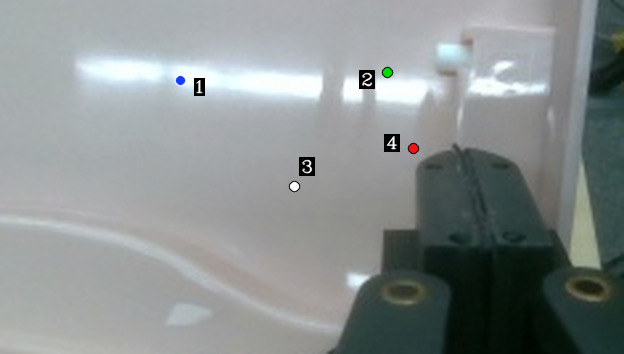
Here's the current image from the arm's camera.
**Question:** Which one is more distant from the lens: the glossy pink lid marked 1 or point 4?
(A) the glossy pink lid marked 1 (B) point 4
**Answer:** A

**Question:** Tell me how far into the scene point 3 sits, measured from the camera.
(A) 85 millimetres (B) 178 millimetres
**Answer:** B

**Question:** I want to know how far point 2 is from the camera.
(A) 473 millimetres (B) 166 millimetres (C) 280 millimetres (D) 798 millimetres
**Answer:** B

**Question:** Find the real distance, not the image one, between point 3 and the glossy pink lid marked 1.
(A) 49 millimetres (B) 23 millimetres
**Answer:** A

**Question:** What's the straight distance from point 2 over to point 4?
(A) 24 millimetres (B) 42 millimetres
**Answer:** A

